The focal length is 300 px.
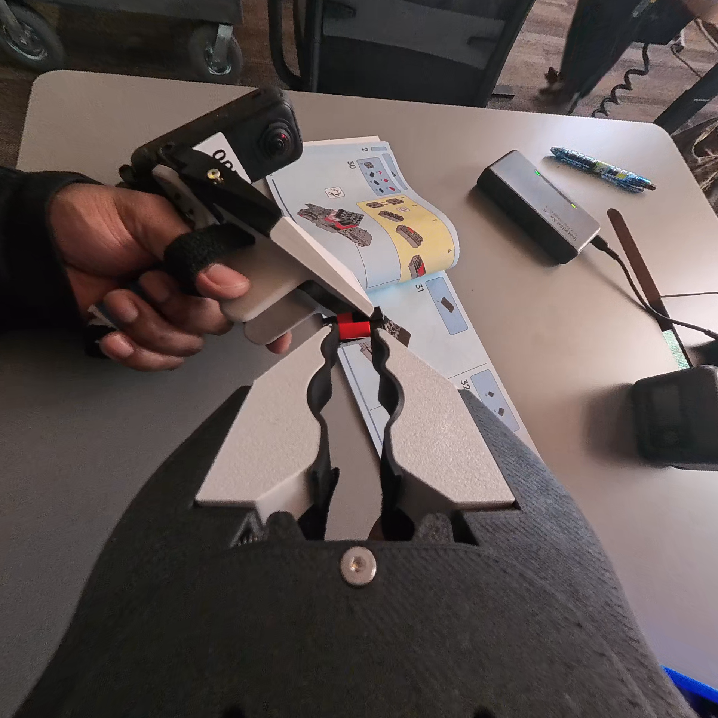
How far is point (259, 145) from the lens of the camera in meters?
0.209

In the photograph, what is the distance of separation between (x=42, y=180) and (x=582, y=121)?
570mm

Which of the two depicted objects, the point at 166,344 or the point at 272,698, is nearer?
the point at 272,698

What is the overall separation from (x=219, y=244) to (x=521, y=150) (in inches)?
15.44

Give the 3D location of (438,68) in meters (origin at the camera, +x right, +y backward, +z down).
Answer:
(0.195, -0.743, -0.716)

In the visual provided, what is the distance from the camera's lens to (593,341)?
294mm

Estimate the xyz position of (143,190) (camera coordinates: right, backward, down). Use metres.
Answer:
(-0.136, -0.190, -0.106)

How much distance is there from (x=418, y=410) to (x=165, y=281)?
152mm

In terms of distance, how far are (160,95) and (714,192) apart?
9.904ft

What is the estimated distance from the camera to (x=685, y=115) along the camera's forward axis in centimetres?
92.6

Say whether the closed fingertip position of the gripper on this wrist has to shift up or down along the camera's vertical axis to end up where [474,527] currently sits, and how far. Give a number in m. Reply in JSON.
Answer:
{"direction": "down", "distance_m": 0.048}

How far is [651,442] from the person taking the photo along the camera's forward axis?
25.5 centimetres

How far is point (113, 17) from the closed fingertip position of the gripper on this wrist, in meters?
2.220

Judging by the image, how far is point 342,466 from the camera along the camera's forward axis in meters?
0.219

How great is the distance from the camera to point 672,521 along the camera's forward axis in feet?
0.824

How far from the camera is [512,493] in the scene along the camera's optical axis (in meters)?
0.067

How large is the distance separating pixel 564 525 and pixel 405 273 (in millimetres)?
214

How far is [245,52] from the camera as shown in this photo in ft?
4.814

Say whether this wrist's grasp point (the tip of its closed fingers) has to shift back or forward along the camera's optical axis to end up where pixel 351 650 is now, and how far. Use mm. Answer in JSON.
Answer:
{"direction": "back", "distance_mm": 111}

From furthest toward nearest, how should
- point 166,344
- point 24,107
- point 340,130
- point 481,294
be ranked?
point 24,107 → point 340,130 → point 481,294 → point 166,344

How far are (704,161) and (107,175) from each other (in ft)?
5.790

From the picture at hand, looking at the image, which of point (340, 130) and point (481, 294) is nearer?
point (481, 294)

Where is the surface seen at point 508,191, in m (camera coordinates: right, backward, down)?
(0.153, -0.310, -0.172)

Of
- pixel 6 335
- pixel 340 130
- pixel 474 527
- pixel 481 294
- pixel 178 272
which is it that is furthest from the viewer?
pixel 340 130

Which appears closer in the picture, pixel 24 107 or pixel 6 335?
pixel 6 335

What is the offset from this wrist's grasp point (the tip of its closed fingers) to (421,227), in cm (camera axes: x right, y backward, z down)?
(5.4, -9.9, -9.5)

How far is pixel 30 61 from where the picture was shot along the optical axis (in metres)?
1.162
